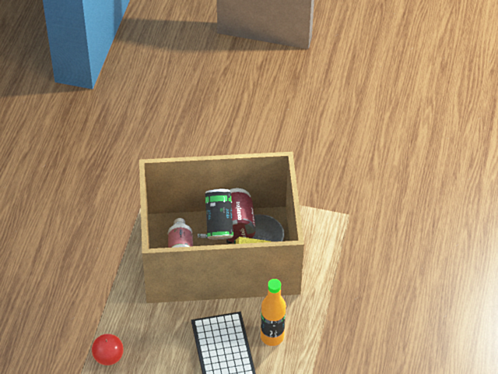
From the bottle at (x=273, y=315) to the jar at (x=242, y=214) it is 0.3 metres.
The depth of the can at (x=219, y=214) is 3.5 metres.
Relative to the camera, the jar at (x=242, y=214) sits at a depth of 3.5 metres.
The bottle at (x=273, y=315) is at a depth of 3.4 metres.
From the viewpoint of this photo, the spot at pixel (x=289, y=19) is 5.1 metres away.
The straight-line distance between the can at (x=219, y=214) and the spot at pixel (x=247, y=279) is 0.2 metres.
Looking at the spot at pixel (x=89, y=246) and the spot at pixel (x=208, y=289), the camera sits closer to the spot at pixel (x=208, y=289).
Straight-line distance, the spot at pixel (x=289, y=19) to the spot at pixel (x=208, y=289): 1.8 metres.
